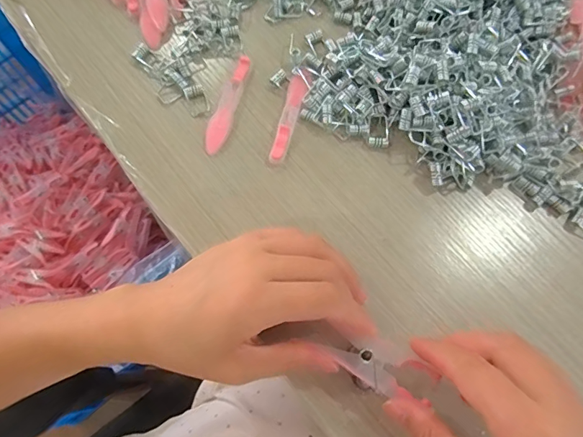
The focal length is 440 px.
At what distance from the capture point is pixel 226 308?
212 millimetres

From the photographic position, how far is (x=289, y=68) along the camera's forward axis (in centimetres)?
32.5

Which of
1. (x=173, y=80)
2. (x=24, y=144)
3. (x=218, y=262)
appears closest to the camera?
(x=218, y=262)

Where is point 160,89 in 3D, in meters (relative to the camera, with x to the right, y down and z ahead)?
(-0.095, -0.094, 0.320)

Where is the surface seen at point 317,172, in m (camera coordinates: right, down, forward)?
(0.018, -0.032, 0.300)

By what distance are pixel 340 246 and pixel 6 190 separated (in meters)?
0.758

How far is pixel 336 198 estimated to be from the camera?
0.955ft

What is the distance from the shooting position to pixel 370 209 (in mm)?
288

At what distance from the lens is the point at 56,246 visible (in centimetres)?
71.1

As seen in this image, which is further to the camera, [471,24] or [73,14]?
[73,14]

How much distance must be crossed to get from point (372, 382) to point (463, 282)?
88 millimetres

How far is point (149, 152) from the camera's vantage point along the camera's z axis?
12.22 inches

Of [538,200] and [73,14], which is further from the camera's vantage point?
[73,14]

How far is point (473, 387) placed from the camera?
0.190 metres

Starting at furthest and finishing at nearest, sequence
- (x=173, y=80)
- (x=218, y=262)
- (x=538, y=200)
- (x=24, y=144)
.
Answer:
1. (x=24, y=144)
2. (x=173, y=80)
3. (x=538, y=200)
4. (x=218, y=262)

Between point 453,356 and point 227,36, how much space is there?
27.2 centimetres

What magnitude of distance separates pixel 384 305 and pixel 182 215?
14.2 cm

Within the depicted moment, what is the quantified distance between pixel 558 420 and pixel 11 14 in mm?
442

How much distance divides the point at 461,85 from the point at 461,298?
0.136 meters

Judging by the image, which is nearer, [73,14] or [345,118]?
[345,118]

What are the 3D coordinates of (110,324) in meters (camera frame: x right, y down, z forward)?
(-0.097, 0.057, 0.237)

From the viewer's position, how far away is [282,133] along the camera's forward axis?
11.84 inches

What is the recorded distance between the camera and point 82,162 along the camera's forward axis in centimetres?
84.6
